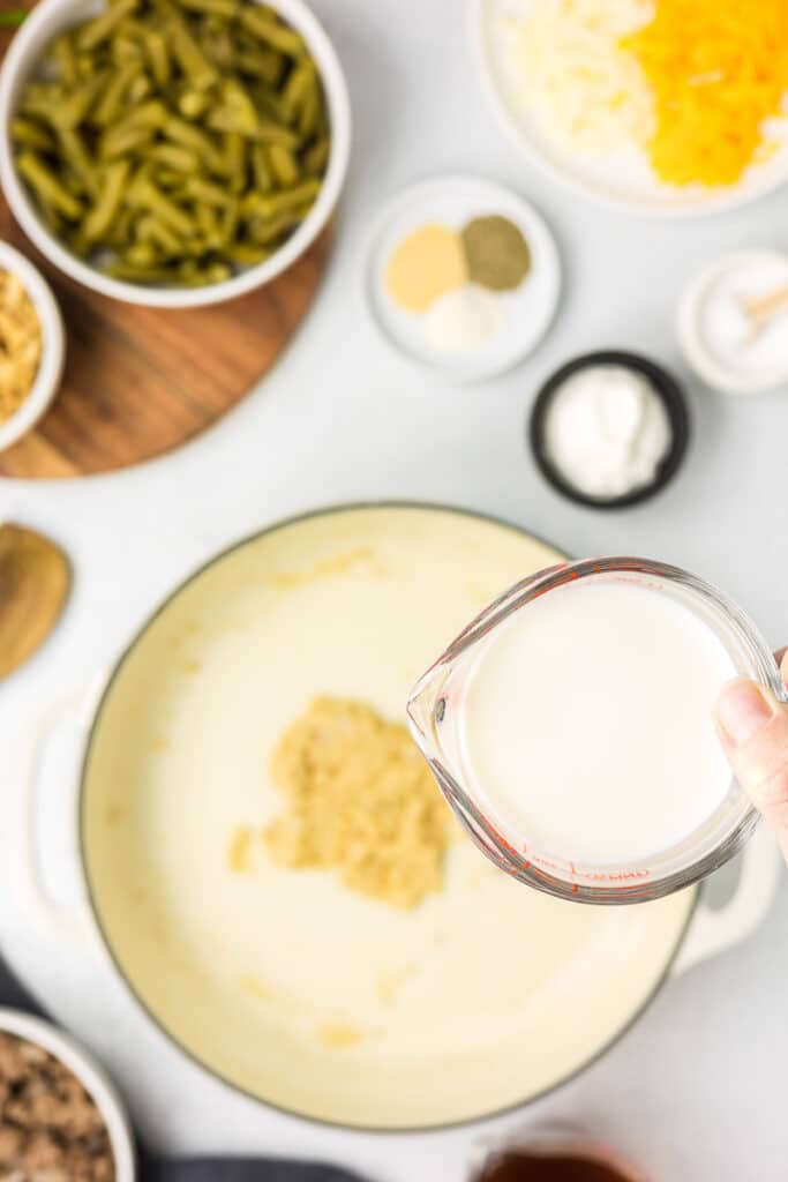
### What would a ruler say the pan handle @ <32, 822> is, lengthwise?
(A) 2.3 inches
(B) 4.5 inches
(B) 4.5 inches

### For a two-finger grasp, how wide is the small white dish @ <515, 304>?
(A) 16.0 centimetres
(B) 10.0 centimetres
(B) 10.0 centimetres

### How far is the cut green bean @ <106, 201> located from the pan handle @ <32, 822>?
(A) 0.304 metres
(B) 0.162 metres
(A) 0.304 metres

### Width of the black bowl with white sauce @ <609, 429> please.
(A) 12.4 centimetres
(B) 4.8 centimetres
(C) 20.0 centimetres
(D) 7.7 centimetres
(D) 7.7 centimetres

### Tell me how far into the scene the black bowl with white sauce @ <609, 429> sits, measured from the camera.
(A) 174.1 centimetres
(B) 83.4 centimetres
(B) 83.4 centimetres

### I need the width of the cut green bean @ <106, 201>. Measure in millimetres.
11 millimetres

